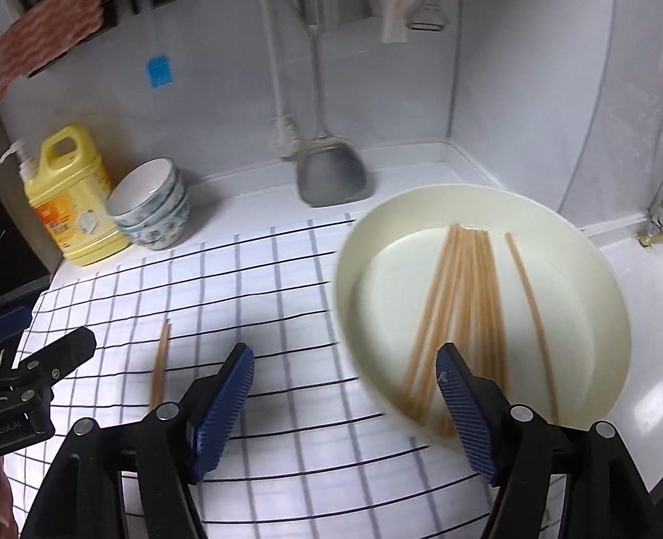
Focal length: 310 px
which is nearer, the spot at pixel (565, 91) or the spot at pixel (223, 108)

the spot at pixel (565, 91)

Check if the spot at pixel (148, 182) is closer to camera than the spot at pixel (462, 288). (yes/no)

no

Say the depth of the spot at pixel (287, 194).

47.0 centimetres

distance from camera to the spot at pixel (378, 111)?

43.6 centimetres

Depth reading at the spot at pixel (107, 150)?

36.5 centimetres

